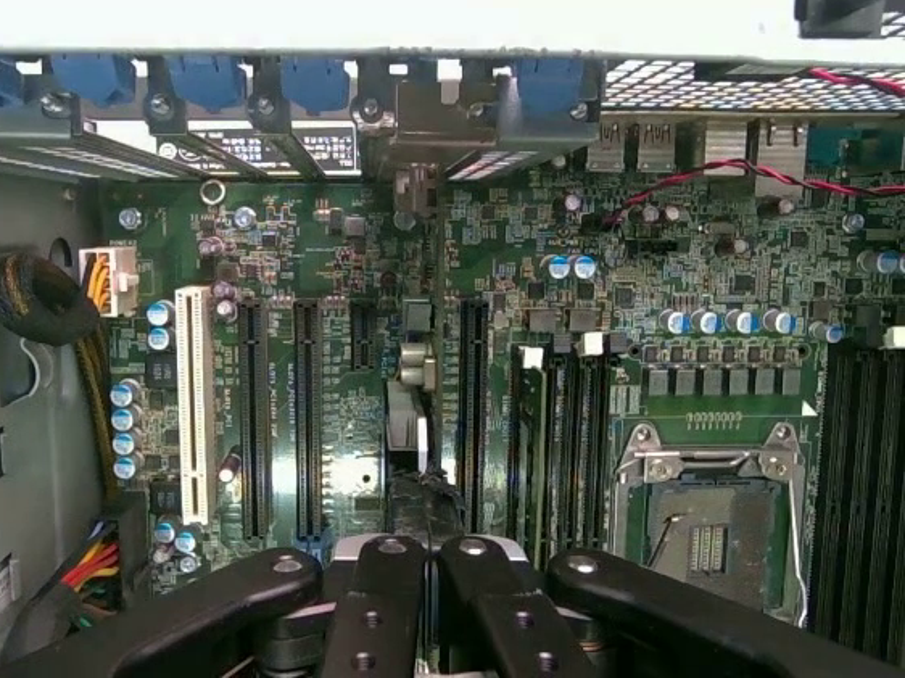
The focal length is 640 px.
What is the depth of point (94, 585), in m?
0.212
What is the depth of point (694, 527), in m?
0.246
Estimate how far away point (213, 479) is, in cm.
23.4
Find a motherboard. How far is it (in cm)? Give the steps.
Location: (595, 364)
Opposite edges: (111, 357), (824, 391)
Size in the image = √((824 − 111)² + (391 − 357)²) = 714 px
Physical size ≈ 27.3 cm
Depth = focal length × physical size ÷ size in the image = 640 × 27.3 ÷ 714 = 24.5 cm
